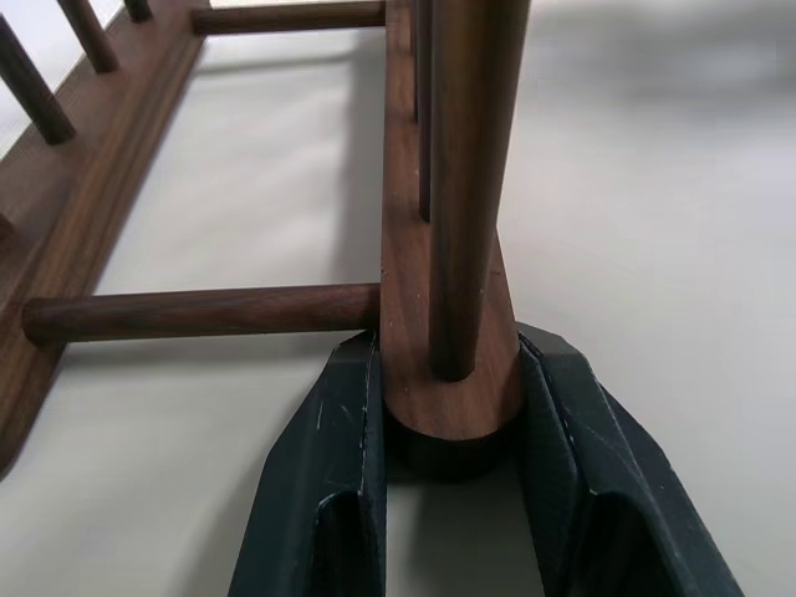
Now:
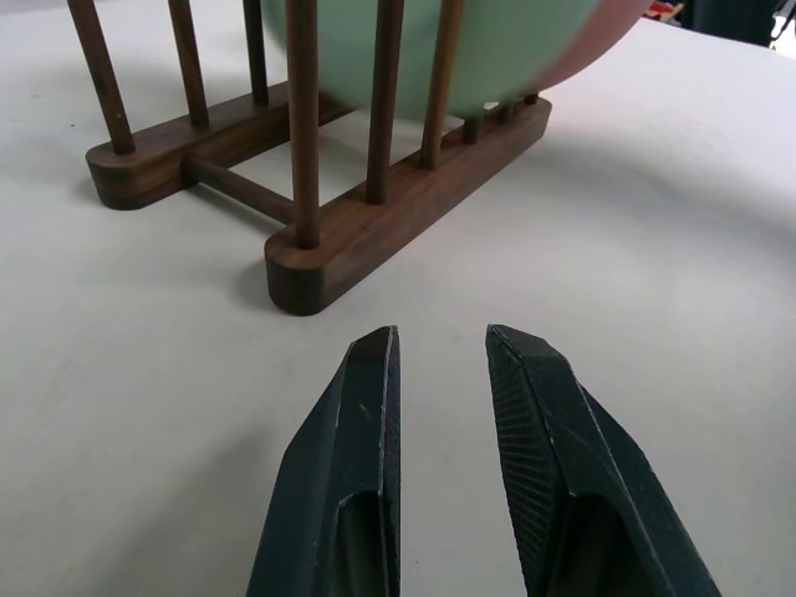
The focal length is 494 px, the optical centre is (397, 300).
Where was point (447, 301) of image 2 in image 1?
[573, 335]
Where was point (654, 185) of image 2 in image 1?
[739, 31]
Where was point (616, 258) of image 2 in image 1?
[766, 162]
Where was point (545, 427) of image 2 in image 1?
on the gripper
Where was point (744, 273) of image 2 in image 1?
out of view
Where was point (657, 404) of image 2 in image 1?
out of view
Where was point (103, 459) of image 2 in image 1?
out of view
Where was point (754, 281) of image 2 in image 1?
out of view
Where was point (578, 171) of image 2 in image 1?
[627, 44]
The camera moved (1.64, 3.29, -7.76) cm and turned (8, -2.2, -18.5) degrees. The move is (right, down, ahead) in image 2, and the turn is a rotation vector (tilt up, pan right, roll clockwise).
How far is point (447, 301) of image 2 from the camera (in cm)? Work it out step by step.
Match in image 1: (573, 335)
Lens distortion: small
With the camera's turn undone = (573, 335) rotated by (-8, 2.2, 18.5) degrees = (567, 465)
Parallax in y = 465 − 301 = 164 px
Pixels from centre = 465 − 300 = 165 px
Depth = (focal length × move down − pixels from centre × move ahead) / parallax = (494 × 3.29 − 165 × (-7.76)) / 164 = (1625.26 − (-1280.4)) / 164 = 2905.66 / 164 = 17.7 cm
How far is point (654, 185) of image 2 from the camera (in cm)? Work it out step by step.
Match in image 1: (739, 31)
Lens distortion: small
With the camera's turn undone = (739, 31) rotated by (-8, 2.2, 18.5) degrees = (807, 227)
Parallax in x = 807 − 654 = 153 px
Pixels from centre = 807 − 397 = 410 px
Depth = (focal length × move right − pixels from centre × move ahead) / parallax = (494 × 1.64 − 410 × (-7.76)) / 153 = (810.16 − (-3181.6)) / 153 = 3991.76 / 153 = 26.1 cm
